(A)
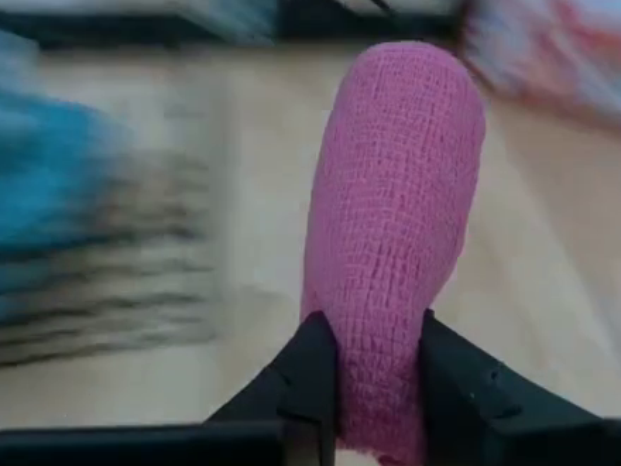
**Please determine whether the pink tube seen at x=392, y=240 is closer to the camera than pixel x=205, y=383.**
yes

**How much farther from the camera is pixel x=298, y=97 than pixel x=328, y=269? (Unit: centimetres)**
27.7 cm

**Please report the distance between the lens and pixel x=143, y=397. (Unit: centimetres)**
22.2 cm

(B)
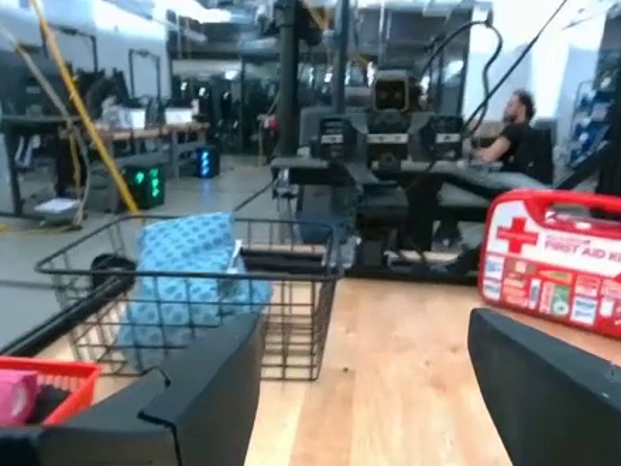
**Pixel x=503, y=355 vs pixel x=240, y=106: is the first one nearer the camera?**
yes

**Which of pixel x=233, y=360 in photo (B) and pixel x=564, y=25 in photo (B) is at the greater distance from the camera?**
pixel x=564, y=25 in photo (B)

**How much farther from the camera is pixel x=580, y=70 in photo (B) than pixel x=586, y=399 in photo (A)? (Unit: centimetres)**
440.0 cm

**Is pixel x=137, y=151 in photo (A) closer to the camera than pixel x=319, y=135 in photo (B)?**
yes

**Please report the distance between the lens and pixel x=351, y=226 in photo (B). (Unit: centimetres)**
75.9 cm

